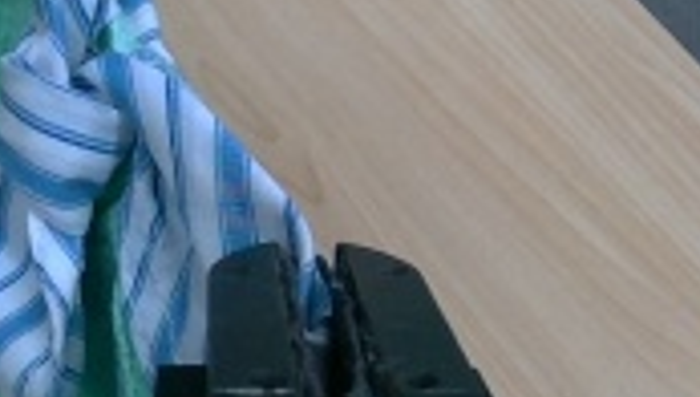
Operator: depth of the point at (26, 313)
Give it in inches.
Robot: 3.8 inches
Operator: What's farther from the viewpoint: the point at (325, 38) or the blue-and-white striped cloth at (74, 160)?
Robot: the point at (325, 38)
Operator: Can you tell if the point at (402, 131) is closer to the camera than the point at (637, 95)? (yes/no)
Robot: yes
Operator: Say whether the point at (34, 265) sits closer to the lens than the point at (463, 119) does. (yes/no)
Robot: yes
